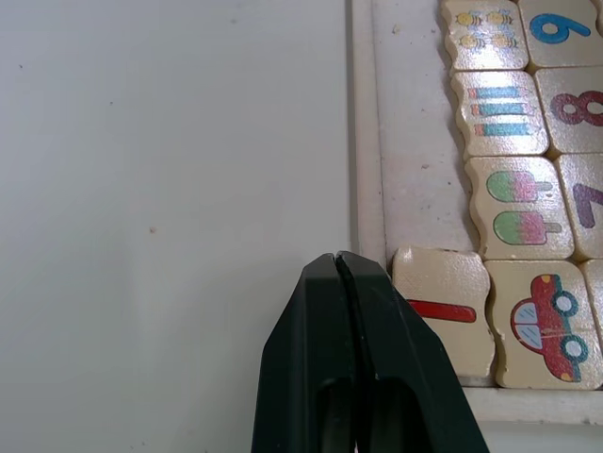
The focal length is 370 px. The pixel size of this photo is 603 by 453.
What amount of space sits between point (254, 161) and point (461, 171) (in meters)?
0.072

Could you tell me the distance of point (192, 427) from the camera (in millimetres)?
104

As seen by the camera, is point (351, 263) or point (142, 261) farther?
point (142, 261)

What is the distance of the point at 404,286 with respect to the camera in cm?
11.1

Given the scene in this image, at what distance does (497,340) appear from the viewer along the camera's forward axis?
10.5cm

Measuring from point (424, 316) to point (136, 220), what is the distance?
0.327ft

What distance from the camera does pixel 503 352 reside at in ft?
0.337

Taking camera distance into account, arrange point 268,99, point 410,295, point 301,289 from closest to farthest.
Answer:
point 301,289 → point 410,295 → point 268,99

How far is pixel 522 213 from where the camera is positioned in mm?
115

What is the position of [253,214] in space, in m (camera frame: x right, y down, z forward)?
(-0.016, -0.004, 0.127)

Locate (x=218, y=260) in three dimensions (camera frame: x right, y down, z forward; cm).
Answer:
(-2.7, 1.1, 12.2)

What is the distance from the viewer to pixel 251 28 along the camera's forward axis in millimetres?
158

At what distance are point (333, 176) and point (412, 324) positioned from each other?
0.233 feet

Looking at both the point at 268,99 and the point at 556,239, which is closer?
the point at 556,239

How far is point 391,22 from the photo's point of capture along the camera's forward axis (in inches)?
6.02

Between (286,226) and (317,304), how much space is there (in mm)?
55

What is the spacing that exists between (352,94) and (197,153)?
0.206 feet

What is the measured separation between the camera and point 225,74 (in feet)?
0.493

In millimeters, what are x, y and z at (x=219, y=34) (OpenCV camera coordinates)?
(-36, -82, 158)

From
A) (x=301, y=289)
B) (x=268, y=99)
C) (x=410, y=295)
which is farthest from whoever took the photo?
(x=268, y=99)

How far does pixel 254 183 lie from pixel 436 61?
8.5cm

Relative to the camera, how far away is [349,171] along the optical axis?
130mm
